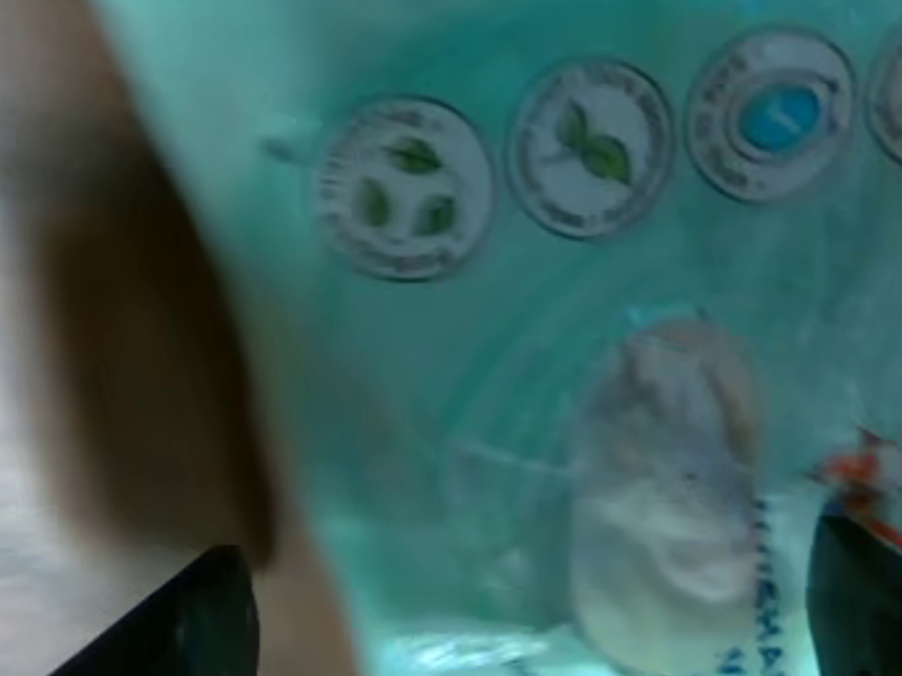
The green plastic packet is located 60 millimeters from the end effector's fingertips.
